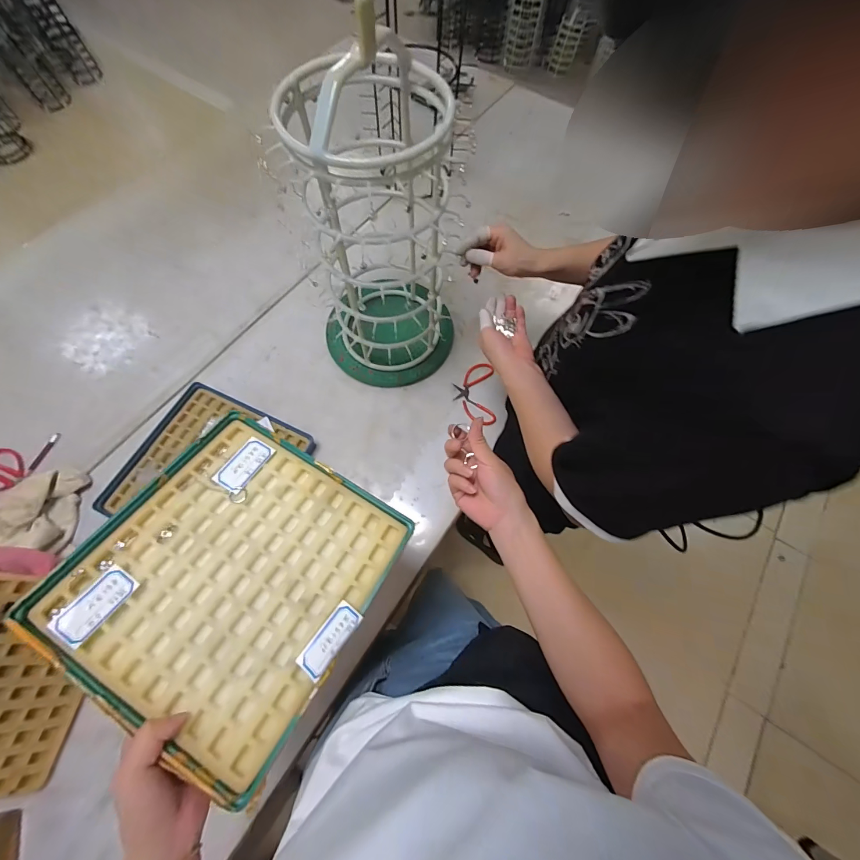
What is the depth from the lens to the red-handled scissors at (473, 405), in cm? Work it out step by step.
Edge pixels: (480, 362), (484, 426)
True size across the line of sight ~ 12.8 cm
Apparent size = sqrt((484 - 480)**2 + (426 - 362)**2) = 64 px
Focal length ~ 370 px
Distance from the camera = focal length * true size / apparent size = 370 * 12.8 / 64 = 74.0 cm
